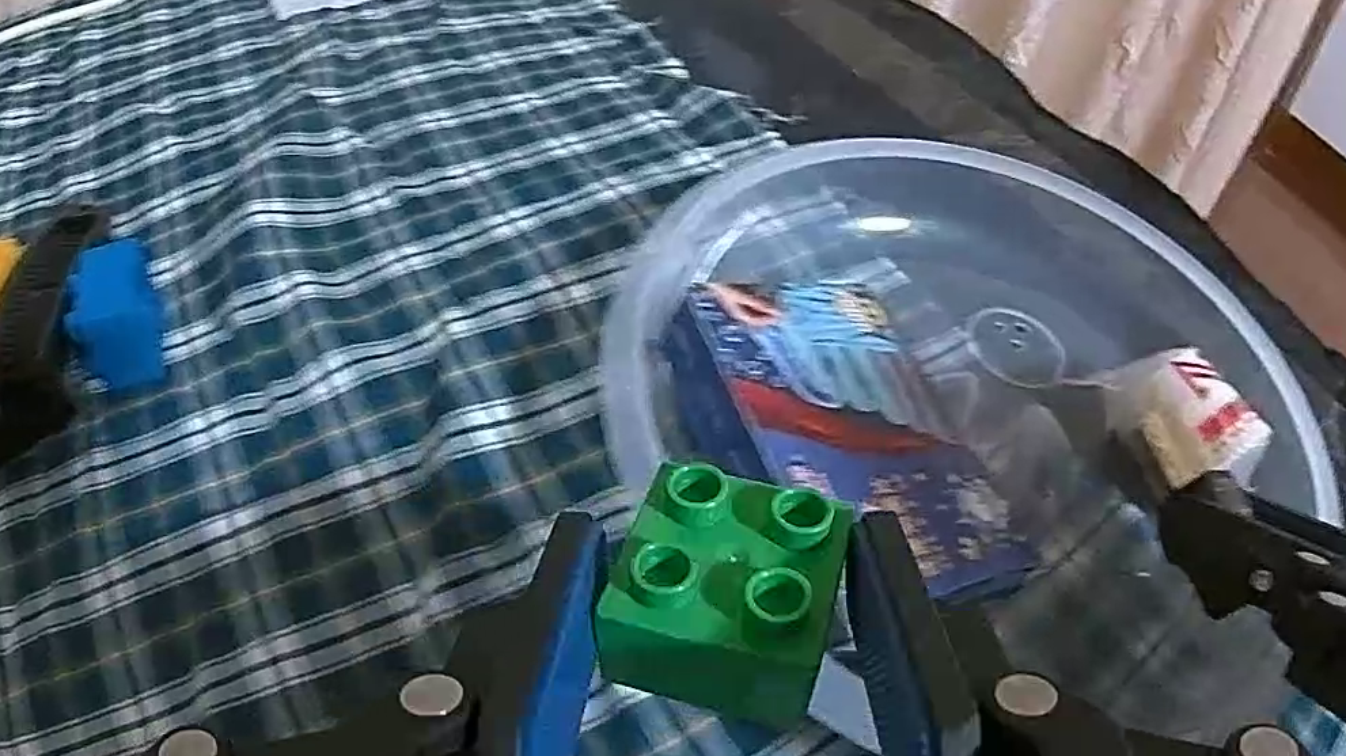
Question: How much is the width of the green toy brick at pixel [715, 604]?
Answer: 3.0 centimeters

Question: Pick the farther one: the green toy brick at pixel [715, 604] or the plaid cloth at pixel [390, 213].
Answer: the plaid cloth

